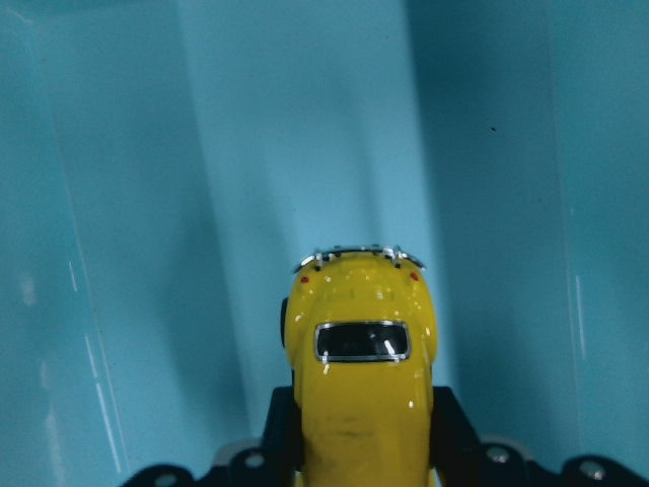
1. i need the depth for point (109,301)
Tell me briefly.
From the viewpoint of this photo, point (109,301) is 8.4 in away.
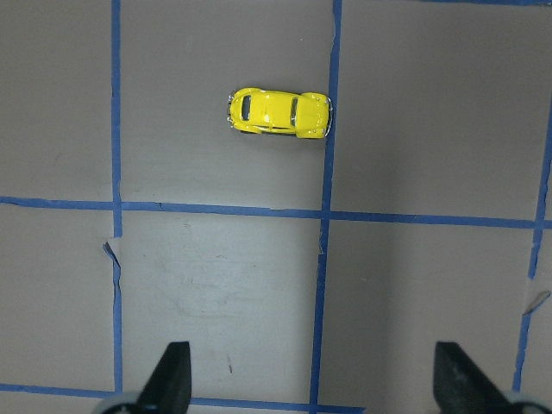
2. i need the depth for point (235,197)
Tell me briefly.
From the viewpoint of this photo, point (235,197) is 18.0 in away.
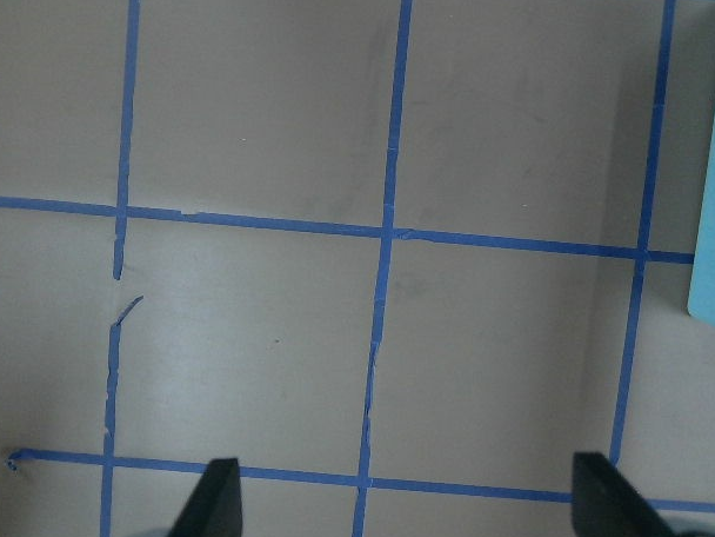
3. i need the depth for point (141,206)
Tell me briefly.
From the viewpoint of this photo, point (141,206) is 19.9 in away.
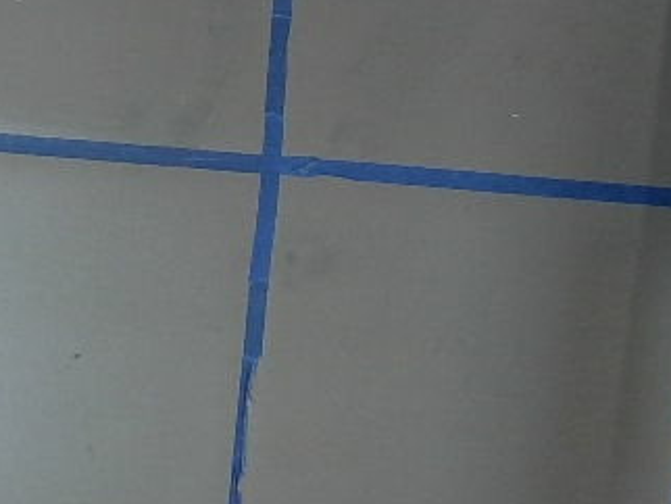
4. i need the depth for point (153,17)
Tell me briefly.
From the viewpoint of this photo, point (153,17) is 19.2 in away.
